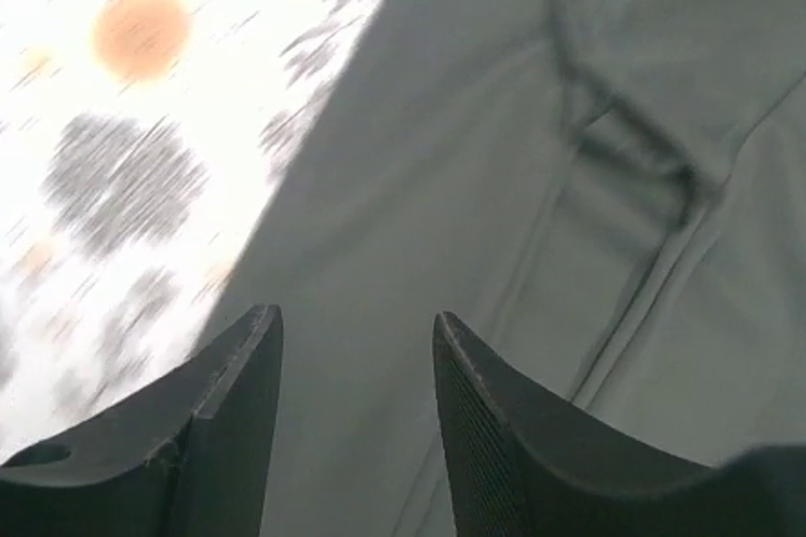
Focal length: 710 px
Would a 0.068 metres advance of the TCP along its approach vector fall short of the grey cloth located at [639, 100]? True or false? True
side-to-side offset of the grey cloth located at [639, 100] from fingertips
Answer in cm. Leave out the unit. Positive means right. +11.3
